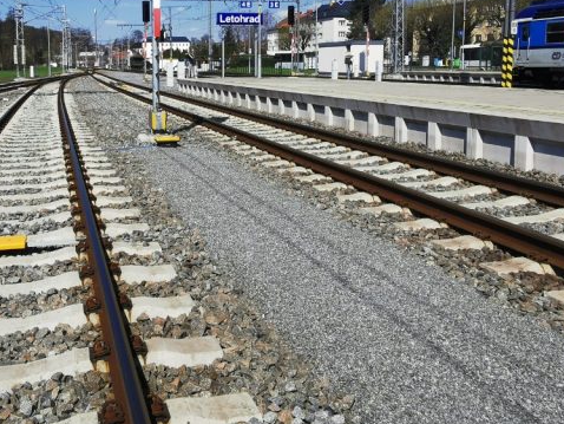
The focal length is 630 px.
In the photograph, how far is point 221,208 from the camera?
24.0ft

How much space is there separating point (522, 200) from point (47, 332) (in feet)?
18.5

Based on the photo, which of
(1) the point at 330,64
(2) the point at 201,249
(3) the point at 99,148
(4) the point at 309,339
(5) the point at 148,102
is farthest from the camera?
(1) the point at 330,64

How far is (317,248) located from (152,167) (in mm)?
4836

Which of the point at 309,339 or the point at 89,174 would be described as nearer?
the point at 309,339

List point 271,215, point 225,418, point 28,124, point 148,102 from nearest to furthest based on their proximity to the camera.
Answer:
point 225,418
point 271,215
point 28,124
point 148,102

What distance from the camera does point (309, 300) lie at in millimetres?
4621

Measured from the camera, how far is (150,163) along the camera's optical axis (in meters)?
10.3

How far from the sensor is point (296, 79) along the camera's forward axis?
3771 centimetres

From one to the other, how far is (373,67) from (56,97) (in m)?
33.0

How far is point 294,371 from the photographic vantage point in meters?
3.60

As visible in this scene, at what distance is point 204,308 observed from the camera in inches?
170

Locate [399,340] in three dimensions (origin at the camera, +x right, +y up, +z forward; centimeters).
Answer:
(68, -75, 406)

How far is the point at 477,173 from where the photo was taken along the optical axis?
8501 millimetres

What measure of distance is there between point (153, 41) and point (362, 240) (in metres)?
7.73

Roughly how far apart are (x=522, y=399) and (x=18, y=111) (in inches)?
786

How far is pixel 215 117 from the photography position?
1798 cm

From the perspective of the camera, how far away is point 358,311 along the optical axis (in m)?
4.47

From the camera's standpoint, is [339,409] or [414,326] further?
[414,326]

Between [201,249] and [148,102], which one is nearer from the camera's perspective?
[201,249]

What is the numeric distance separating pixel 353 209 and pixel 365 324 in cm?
304

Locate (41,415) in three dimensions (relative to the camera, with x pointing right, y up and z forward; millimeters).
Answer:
(-1117, -932, 2934)

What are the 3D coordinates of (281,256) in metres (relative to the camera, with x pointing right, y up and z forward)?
(-0.03, -0.37, 5.59)
